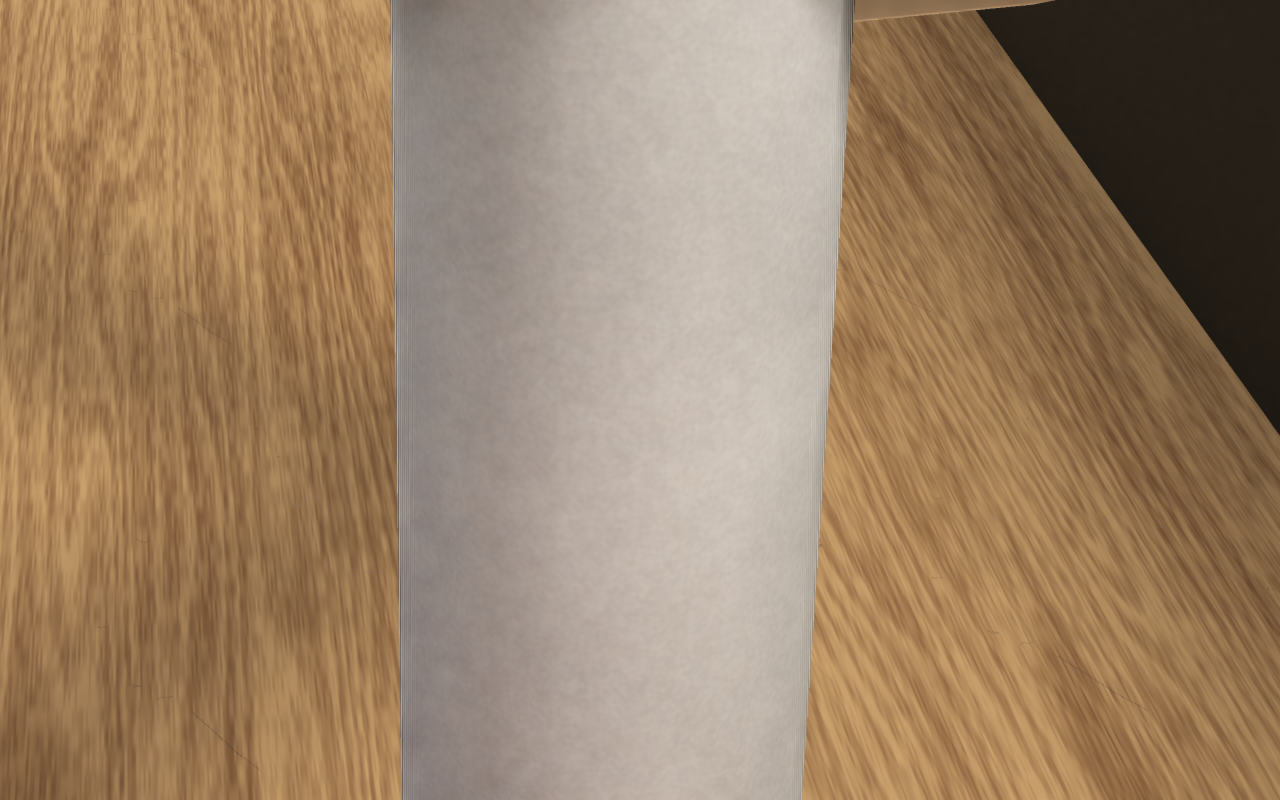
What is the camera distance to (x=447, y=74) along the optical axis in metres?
0.295

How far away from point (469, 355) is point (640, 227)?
0.026 metres

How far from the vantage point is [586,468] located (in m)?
0.308

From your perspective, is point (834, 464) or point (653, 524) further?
point (834, 464)

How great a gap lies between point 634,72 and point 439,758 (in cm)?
9.4

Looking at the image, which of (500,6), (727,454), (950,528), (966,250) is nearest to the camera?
(500,6)

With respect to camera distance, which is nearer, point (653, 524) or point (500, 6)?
point (500, 6)

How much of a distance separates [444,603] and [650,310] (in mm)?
48

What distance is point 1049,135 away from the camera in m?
1.158

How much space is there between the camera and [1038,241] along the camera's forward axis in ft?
3.507

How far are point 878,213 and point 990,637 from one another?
0.292m

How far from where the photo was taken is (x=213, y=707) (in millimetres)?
788

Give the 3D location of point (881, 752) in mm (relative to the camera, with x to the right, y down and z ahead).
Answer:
(66, 96, 779)

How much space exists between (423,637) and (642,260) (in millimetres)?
61

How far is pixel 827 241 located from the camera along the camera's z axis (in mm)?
312

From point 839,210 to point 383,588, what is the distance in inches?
21.24

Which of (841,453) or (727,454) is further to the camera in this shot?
(841,453)

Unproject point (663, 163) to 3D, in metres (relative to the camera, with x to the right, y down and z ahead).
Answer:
(0.002, -0.024, 0.291)

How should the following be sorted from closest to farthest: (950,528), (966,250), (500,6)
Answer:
(500,6) → (950,528) → (966,250)

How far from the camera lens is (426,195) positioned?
305 mm

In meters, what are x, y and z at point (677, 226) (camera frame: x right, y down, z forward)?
(0.004, -0.018, 0.295)

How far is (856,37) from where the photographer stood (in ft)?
4.089

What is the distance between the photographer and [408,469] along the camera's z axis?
0.326m
